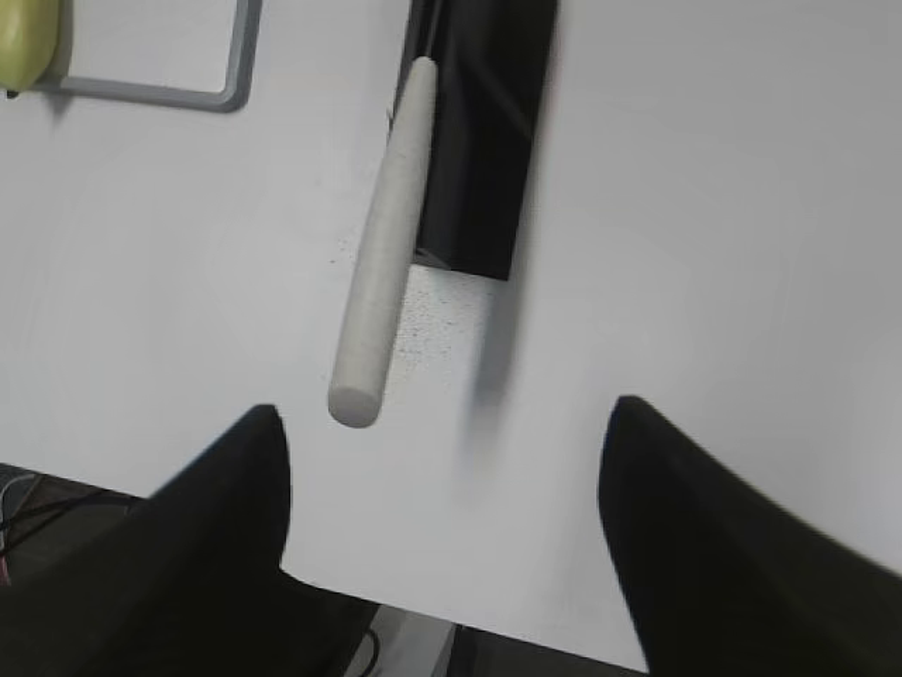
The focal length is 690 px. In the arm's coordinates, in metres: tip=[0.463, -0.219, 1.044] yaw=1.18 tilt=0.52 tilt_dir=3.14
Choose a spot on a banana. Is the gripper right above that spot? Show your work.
Banana: pixel (30, 21)
Going straight down, the gripper lands at: (537, 382)
Offset right in the picture ~ -0.266 m
Offset up in the picture ~ 0.194 m
Picture right, in the arm's axes = (cos(yaw), sin(yaw)) = (cos(1.18), sin(1.18)) = (0.381, 0.925)
Picture up, in the arm's axes = (-sin(yaw), cos(yaw)) = (-0.925, 0.381)
Move = offset right * picture right + offset up * picture up = -0.266 * (0.381, 0.925) + 0.194 * (-0.925, 0.381) = (-0.281, -0.172) m
Target = tip + move = (0.463, -0.219) + (-0.281, -0.172) = (0.182, -0.391) m
Length of the move = sqrt((-0.281)**2 + (-0.172)**2) = 0.329 m
Lined up (within 0.02 m)? 0.329 >= 0.02, so no
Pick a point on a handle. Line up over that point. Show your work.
Handle: pixel (389, 233)
Going straight down, the gripper lands at: (537, 382)
Offset right in the picture ~ -0.040 m
Offset up in the picture ~ 0.057 m
Picture right, in the arm's axes = (cos(yaw), sin(yaw)) = (cos(1.18), sin(1.18)) = (0.381, 0.925)
Picture up, in the arm's axes = (-sin(yaw), cos(yaw)) = (-0.925, 0.381)
Move = offset right * picture right + offset up * picture up = -0.040 * (0.381, 0.925) + 0.057 * (-0.925, 0.381) = (-0.068, -0.015) m
Target = tip + move = (0.463, -0.219) + (-0.068, -0.015) = (0.395, -0.234) m
Length of the move = sqrt((-0.068)**2 + (-0.015)**2) = 0.070 m
Lined up to begin with (within 0.02 m)? 0.070 >= 0.02, so no
